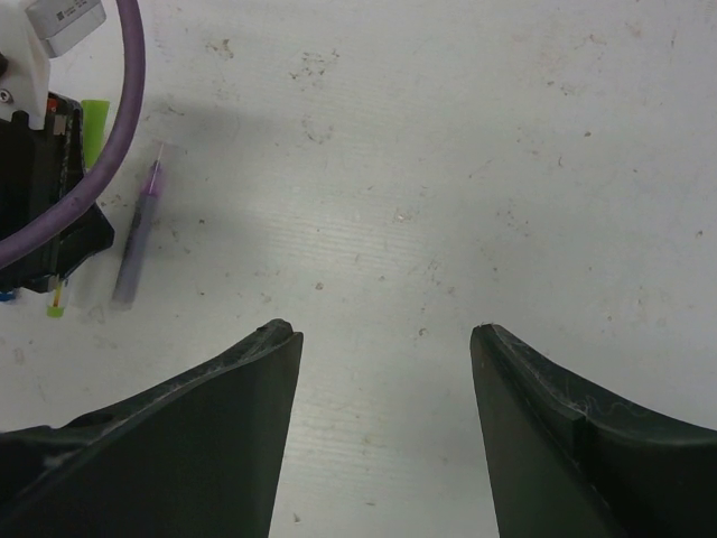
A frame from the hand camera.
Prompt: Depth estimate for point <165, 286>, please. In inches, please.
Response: 13.6 in.

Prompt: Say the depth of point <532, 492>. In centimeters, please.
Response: Estimated at 8.6 cm.

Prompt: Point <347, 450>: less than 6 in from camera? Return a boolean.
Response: False

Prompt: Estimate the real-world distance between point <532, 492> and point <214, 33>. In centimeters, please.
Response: Roughly 37.2 cm in a straight line.

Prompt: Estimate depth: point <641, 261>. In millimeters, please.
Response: It's 329 mm away.

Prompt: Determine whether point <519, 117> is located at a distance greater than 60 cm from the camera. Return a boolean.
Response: False

